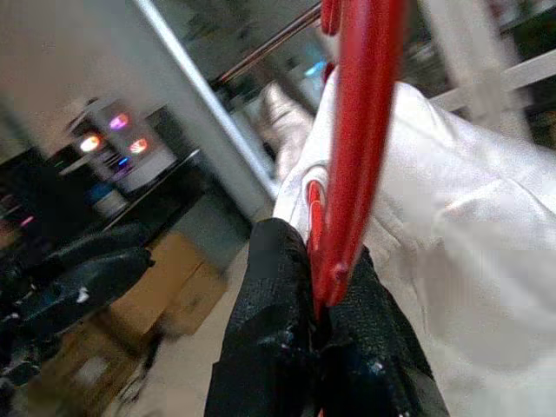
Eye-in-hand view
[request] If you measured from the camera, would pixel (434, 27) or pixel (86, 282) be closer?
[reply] Pixel (86, 282).
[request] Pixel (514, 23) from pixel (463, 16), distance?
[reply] Straight line: 0.125 m.
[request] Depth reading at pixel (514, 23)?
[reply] 0.889 m, roughly.
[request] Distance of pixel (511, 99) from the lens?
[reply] Approximately 0.947 m.
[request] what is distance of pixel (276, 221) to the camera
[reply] I'd estimate 0.091 m.
